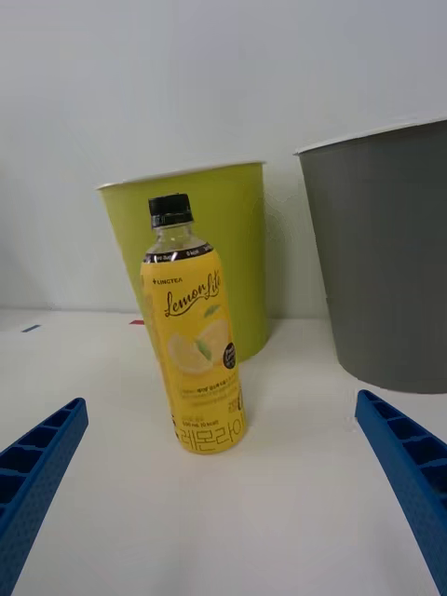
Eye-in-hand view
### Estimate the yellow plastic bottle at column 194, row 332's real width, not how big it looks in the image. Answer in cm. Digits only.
6.1

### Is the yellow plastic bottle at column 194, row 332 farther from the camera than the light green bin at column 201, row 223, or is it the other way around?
light green bin

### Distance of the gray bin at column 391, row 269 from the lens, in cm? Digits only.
30.4

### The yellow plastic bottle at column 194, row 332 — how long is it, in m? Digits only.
0.204

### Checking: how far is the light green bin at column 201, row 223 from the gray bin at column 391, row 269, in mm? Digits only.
186

